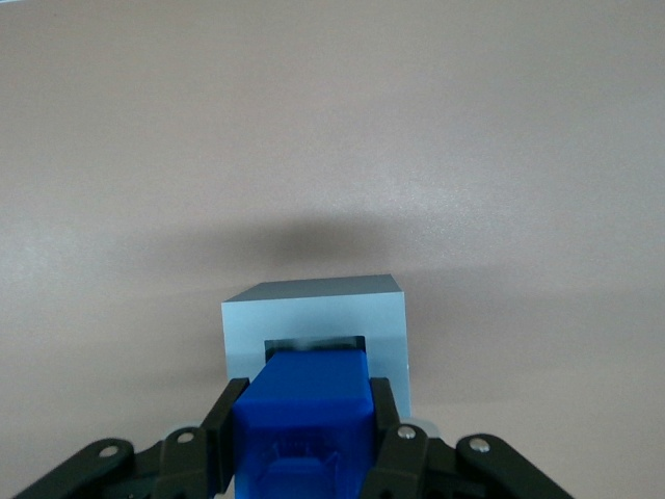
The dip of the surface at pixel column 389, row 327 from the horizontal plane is 3°.
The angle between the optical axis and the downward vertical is 4°.
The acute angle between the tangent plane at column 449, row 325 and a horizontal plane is 0°.
